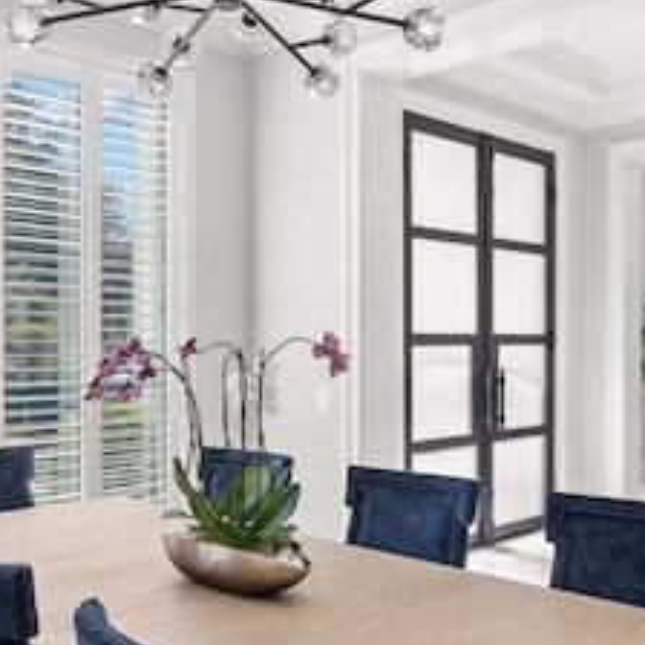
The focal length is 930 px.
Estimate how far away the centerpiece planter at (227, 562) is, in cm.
209.4
